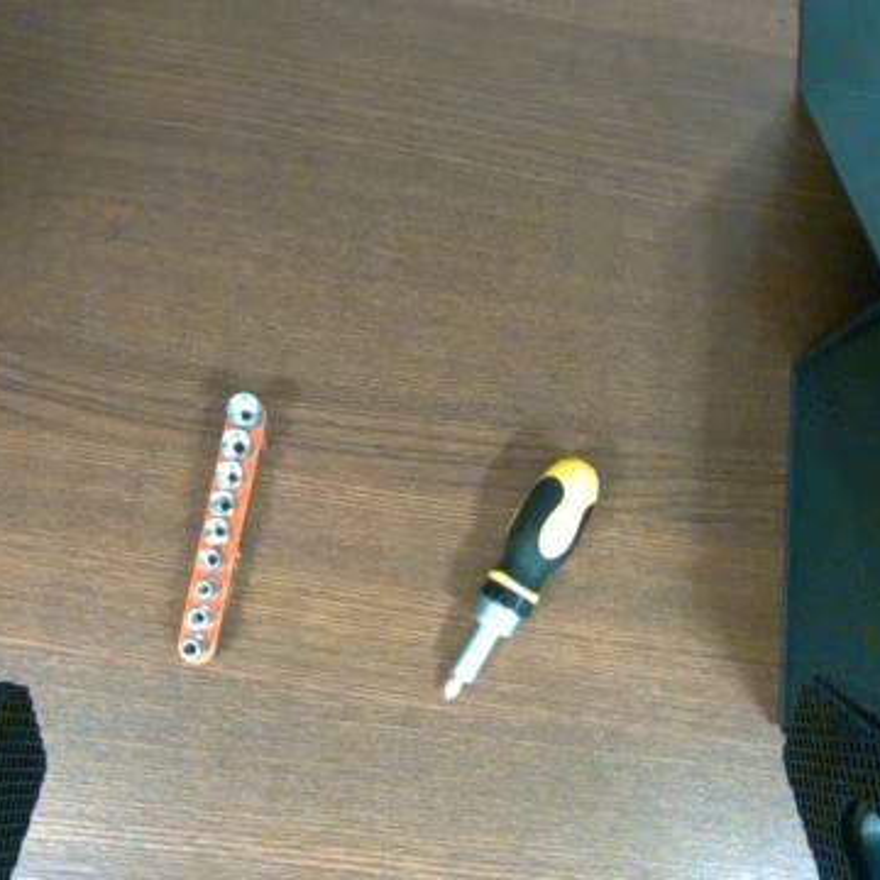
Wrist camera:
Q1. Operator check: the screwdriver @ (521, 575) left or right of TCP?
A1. Right.

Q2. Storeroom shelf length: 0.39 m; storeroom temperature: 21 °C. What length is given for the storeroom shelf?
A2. 0.39 m

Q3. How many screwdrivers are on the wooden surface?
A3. There is one screwdriver.

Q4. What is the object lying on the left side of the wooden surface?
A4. It is an orange rail holding a row of metal sockets.

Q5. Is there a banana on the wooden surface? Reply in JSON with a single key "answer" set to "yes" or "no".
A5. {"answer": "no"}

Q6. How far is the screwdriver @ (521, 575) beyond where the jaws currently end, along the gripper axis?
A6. ~214 mm.

